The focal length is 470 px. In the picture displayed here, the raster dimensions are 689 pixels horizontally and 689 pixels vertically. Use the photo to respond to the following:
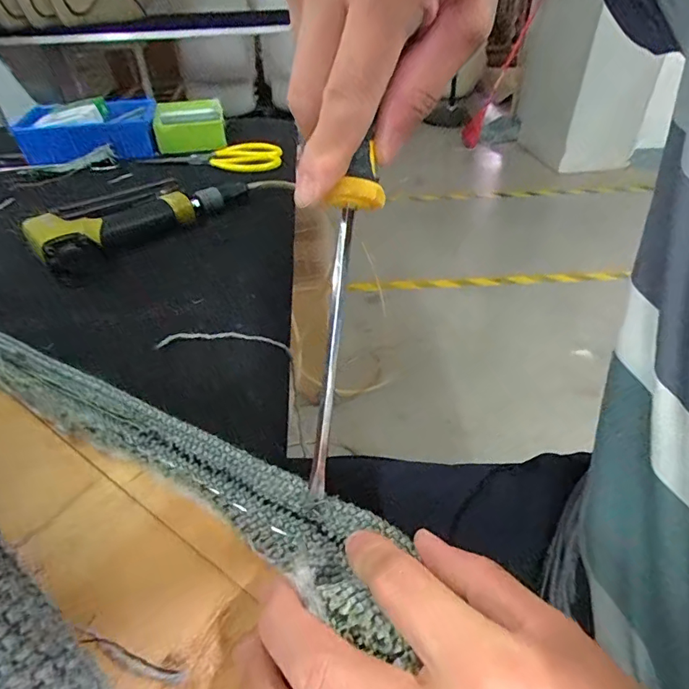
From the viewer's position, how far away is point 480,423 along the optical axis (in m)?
1.403

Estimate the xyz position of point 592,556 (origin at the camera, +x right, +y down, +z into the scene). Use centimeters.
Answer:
(17.0, 14.5, 31.9)

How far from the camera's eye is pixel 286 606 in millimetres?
174

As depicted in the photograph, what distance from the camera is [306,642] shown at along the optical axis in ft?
0.514

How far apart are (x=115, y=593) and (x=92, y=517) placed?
0.138ft

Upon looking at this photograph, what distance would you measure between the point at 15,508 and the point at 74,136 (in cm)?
63.3

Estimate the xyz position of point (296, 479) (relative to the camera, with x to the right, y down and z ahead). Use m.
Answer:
(-0.024, 0.068, 0.236)

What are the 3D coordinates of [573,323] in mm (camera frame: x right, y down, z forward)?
(790, -72, 1610)

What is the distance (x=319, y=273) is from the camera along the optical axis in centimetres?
107.6

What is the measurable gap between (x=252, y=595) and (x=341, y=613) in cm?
5.3

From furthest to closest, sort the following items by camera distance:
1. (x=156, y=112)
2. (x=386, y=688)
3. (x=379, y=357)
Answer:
(x=379, y=357)
(x=156, y=112)
(x=386, y=688)

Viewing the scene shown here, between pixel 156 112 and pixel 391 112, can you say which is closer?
pixel 391 112

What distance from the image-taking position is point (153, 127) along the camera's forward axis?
0.737 metres

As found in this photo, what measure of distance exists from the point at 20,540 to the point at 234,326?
45.5cm

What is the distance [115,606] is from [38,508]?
0.070 m

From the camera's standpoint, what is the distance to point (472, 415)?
1420 millimetres

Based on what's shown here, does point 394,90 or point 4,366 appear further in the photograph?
point 4,366

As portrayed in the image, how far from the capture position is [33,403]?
279 mm

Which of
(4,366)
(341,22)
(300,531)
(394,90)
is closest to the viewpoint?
(341,22)

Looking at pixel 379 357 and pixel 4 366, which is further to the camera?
pixel 379 357

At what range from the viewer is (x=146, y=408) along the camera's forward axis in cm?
27.3

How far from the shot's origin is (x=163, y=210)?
1.741 feet

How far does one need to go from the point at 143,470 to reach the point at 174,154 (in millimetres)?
647
